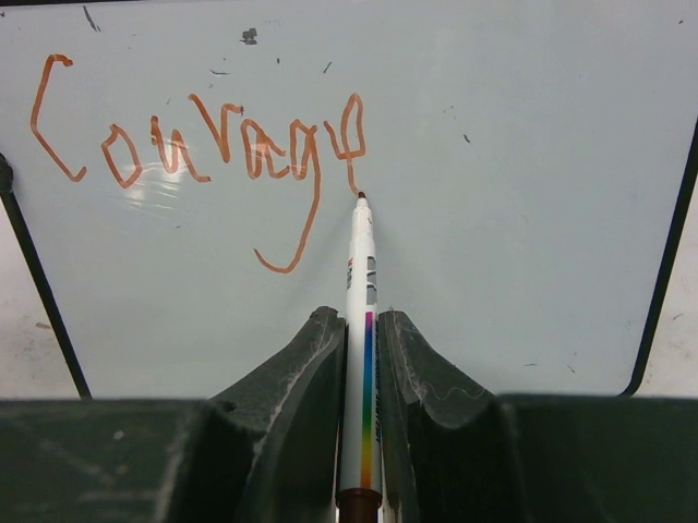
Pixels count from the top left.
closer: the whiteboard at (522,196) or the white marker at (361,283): The white marker.
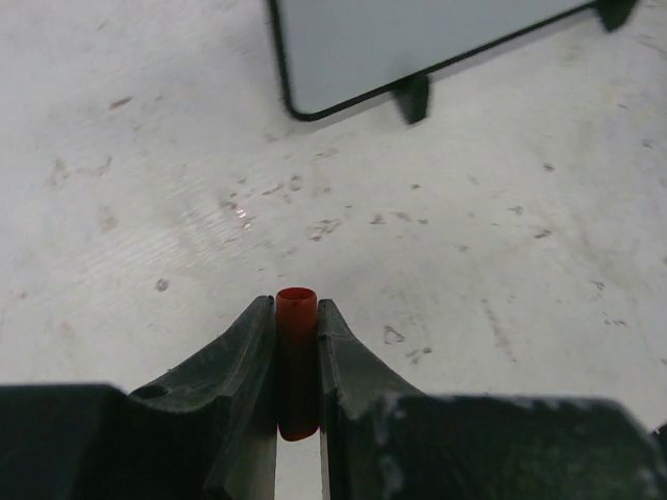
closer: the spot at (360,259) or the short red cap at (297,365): The short red cap at (297,365).
